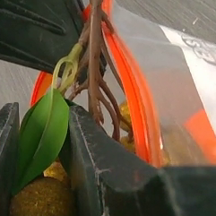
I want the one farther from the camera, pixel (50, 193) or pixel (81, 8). Pixel (81, 8).
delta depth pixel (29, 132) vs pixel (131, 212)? Approx. 7.9 cm.
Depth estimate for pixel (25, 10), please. Approx. 16.4 cm.
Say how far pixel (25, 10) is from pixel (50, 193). Approx. 9.3 cm.
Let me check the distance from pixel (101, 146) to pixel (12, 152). Approx. 3.2 cm.
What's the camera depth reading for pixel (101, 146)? Approx. 9.9 cm.
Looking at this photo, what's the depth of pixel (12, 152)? Approx. 11.2 cm.
